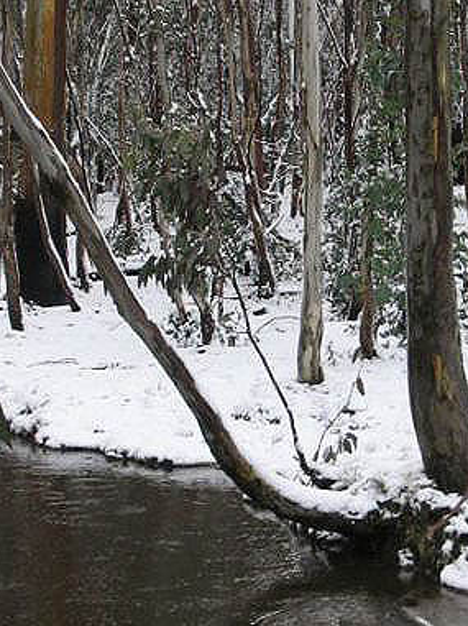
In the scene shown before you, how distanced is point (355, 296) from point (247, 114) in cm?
240

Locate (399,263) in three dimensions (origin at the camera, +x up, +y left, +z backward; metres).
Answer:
(0.45, -1.51, -10.87)

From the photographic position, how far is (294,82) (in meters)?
20.2

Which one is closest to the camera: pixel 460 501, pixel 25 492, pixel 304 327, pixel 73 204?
pixel 460 501

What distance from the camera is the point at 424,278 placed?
6447 mm

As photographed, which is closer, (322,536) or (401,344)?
(322,536)

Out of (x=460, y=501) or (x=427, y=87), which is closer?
(x=460, y=501)

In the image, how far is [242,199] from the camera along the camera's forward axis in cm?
1278

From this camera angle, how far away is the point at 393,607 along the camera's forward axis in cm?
588

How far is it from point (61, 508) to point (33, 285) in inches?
266

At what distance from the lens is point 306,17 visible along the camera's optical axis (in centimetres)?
907

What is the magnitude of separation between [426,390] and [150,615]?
6.27 ft

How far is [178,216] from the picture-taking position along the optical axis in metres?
10.9

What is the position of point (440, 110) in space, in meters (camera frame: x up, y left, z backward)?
(1.06, -1.09, -6.28)

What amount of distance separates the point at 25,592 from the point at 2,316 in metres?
7.76

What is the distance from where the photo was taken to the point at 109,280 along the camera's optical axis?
10.00ft

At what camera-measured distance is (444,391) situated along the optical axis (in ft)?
21.2

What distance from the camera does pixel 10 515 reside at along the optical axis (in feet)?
24.0

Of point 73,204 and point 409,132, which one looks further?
point 409,132

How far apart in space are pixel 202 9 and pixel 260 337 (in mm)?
9656

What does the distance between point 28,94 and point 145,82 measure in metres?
6.68

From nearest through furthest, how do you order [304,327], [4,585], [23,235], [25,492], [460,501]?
[460,501] < [4,585] < [25,492] < [304,327] < [23,235]

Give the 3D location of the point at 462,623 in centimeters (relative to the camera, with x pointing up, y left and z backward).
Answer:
(-146, -107, -558)
